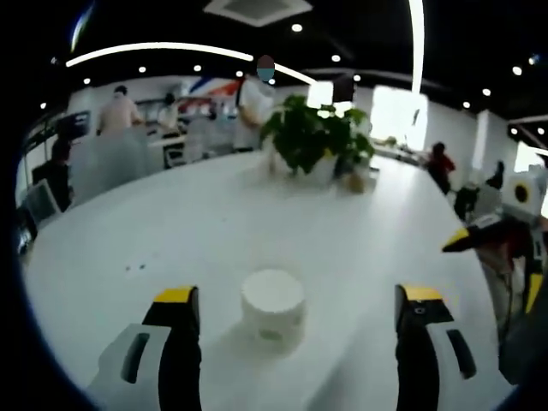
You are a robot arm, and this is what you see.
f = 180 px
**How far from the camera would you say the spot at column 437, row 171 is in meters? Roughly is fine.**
about 2.2 metres

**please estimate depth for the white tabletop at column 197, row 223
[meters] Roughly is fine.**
about 0.4 metres

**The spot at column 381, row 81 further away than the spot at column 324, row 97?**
no

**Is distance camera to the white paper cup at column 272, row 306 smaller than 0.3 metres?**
yes

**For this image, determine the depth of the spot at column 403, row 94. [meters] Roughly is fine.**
about 3.4 metres

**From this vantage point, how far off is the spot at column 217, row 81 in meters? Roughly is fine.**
about 4.0 metres

